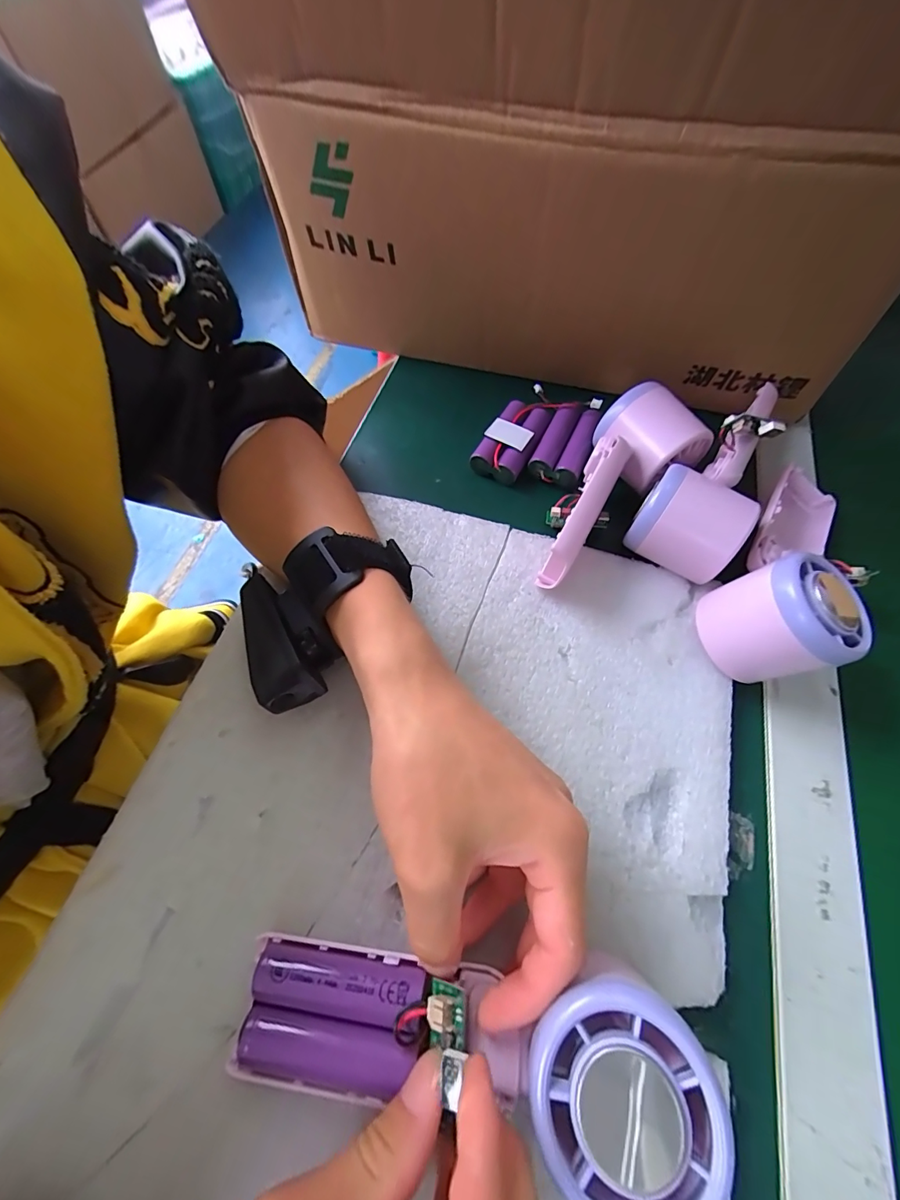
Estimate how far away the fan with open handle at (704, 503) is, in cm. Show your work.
Endpoints: (774, 386), (650, 561)
Real size ≈ 13.3 cm
Size in the image = √((774 - 650)² + (561 - 386)²) = 214 px
Focal length ≈ 440 px
Distance = focal length · real size / size in the image = 440 · 13.3 / 214 = 27.3 cm
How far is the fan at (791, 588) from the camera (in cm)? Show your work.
Endpoints: (790, 469), (848, 664)
Real size ≈ 12.2 cm
Size in the image = √((848 - 790)² + (664 - 469)²) = 203 px
Distance = focal length · real size / size in the image = 440 · 12.2 / 203 = 26.4 cm
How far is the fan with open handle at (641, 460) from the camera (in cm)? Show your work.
Endpoints: (535, 584), (710, 431)
Real size ≈ 14.4 cm
Size in the image = √((710 - 535)² + (584 - 431)²) = 232 px
Distance = focal length · real size / size in the image = 440 · 14.4 / 232 = 27.3 cm
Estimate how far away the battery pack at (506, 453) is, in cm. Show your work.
Endpoints: (541, 402), (495, 480)
Real size ≈ 6.6 cm
Size in the image = √((541 - 495)² + (480 - 402)²) = 91 px
Distance = focal length · real size / size in the image = 440 · 6.6 / 91 = 31.9 cm
